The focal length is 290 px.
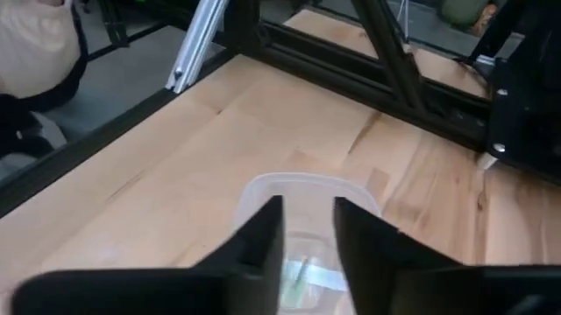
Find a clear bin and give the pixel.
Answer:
[307, 187]

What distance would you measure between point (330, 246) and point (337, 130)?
0.126 metres

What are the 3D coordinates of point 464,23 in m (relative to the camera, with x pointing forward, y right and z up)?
(2.296, 1.471, 1.110)

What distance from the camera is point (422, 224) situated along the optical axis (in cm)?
22.6

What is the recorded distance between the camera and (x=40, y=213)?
0.199m

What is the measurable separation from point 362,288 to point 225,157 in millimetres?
191

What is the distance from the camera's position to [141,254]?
0.188 m

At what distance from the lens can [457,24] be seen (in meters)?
2.332

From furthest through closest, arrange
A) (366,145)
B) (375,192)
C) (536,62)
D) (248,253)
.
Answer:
(536,62), (366,145), (375,192), (248,253)

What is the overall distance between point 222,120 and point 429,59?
316mm

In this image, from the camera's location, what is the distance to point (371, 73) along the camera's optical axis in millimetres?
333

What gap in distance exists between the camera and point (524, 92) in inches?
12.57

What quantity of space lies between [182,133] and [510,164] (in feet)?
1.002

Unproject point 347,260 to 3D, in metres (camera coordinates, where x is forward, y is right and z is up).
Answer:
(0.087, 0.019, -0.031)

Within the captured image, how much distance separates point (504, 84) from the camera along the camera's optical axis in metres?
0.330

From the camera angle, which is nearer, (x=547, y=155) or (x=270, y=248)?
(x=270, y=248)

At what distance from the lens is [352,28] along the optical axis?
0.442m

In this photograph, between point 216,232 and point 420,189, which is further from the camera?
point 420,189
